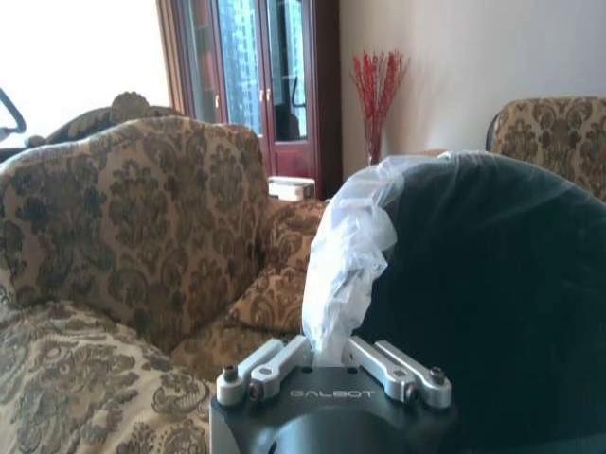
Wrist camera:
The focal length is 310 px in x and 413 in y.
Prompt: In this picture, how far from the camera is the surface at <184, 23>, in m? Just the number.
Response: 2.821

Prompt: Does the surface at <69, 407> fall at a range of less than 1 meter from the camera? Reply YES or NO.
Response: YES.

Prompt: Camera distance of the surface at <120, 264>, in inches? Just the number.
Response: 34.4

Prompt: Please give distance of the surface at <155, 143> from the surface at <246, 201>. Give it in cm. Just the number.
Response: 40.1

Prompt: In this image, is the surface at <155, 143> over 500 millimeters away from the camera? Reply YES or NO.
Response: YES.

